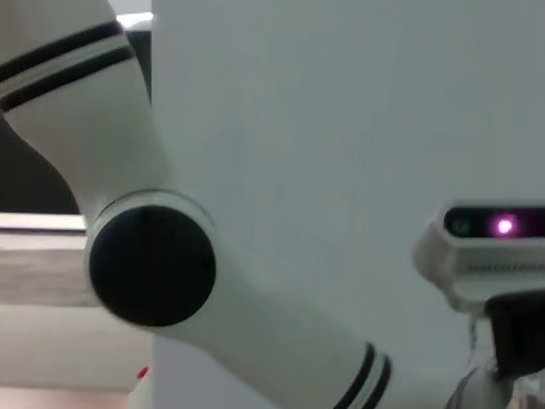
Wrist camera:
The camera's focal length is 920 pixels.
[INFO] the surface at <256, 224> distance from viewpoint: 758 millimeters
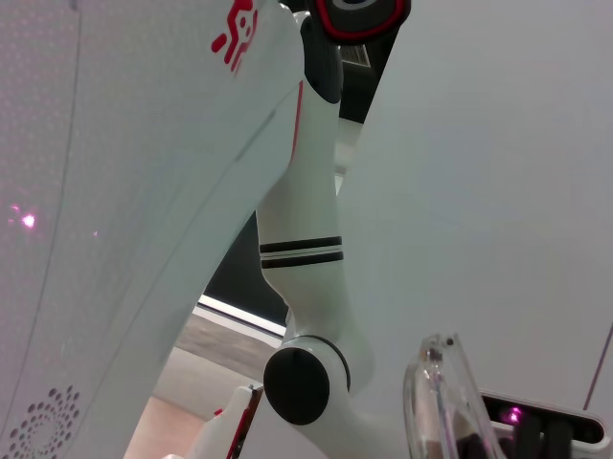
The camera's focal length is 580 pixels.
[INFO] the surface at <102, 407> distance from viewpoint: 265 millimeters
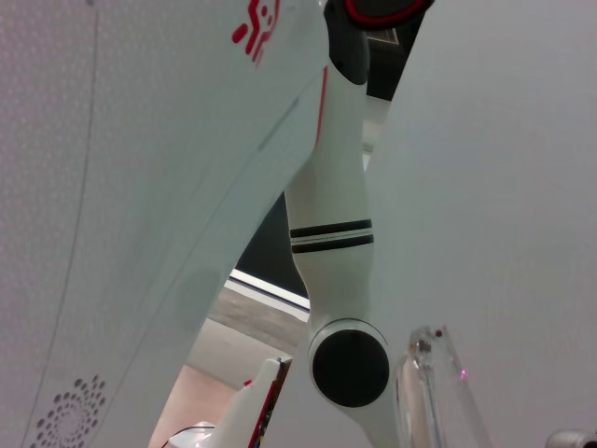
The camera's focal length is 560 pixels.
[INFO] the surface at <172, 165> distance from viewpoint: 218 millimeters
